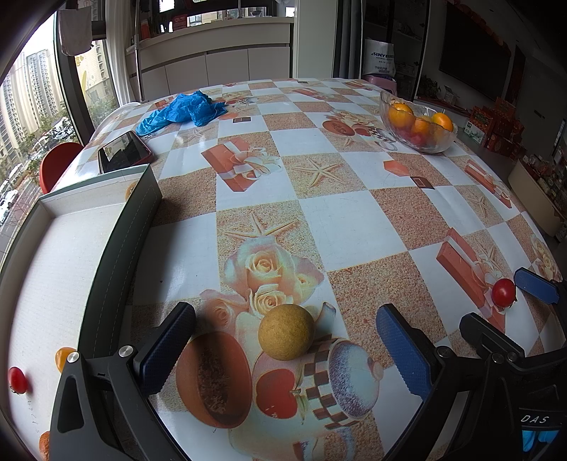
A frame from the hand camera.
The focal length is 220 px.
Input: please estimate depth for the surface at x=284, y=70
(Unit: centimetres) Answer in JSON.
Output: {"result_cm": 119.4}
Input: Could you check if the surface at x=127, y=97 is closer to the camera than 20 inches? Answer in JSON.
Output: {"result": false}
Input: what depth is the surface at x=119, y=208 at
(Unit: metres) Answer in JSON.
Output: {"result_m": 0.162}
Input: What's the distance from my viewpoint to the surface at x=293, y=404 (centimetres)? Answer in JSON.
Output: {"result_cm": 8.5}
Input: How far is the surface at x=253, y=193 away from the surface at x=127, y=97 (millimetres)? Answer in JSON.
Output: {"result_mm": 1652}
